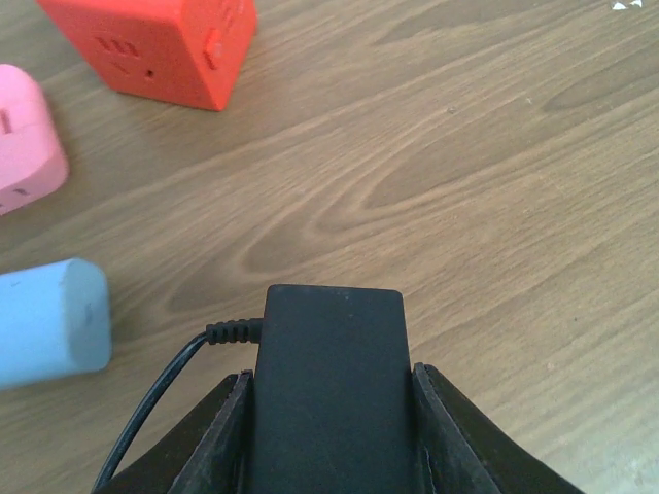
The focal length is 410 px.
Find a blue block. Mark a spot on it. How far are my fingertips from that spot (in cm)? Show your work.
Where the fingertips would meet: at (331, 396), depth ≈ 9.5 cm
Blue block: at (46, 321), depth ≈ 14.1 cm
Ahead = object depth − fingertip depth = 14.1 − 9.5 = 4.6 cm
Right of the fingertips ≈ -10.0 cm
Down from the fingertips ≈ -0.9 cm
Straight-line distance = √(ahead² + right² + down²) = √(4.6² + (-10.0)² + (-0.9)²) = 11.0 cm
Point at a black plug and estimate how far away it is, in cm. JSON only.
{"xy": [330, 355], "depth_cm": 8.9}
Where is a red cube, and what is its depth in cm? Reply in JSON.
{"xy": [165, 46], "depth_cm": 15.3}
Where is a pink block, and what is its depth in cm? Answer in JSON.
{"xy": [21, 134], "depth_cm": 17.6}
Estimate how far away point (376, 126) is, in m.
0.19
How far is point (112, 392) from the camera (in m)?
0.16
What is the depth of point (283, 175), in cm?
18.3
